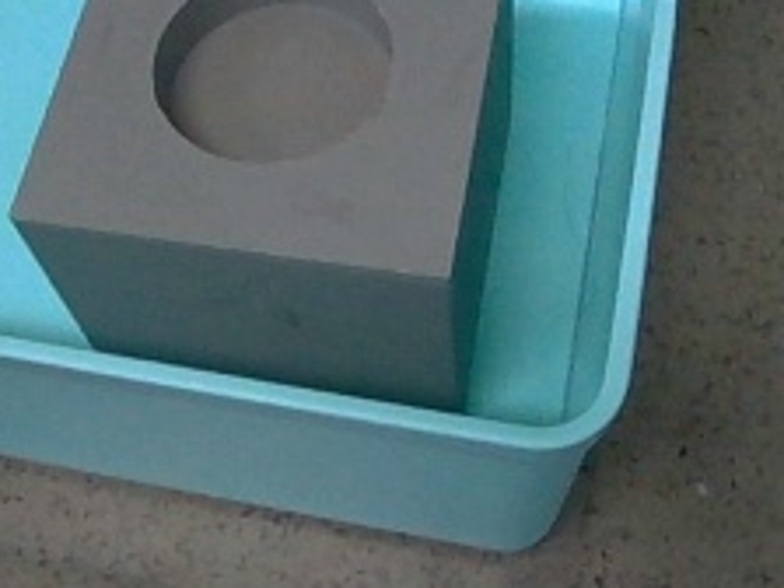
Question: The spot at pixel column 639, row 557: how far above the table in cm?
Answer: Its height is 0.0 centimetres.

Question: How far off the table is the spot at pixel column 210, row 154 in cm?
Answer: Its height is 7.5 centimetres.

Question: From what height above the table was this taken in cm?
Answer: The camera is at 31.8 centimetres.

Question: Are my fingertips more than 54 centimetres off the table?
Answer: No

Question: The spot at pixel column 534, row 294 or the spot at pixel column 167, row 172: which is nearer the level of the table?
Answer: It's the spot at pixel column 534, row 294.

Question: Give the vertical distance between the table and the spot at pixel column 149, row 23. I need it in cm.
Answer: Its height is 8.3 centimetres.

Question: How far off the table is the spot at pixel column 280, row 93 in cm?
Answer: It's 7.4 centimetres up.

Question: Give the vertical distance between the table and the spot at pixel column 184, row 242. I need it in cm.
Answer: Its height is 8.3 centimetres.

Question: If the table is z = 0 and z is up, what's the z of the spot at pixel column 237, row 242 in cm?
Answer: It's 8.4 centimetres up.

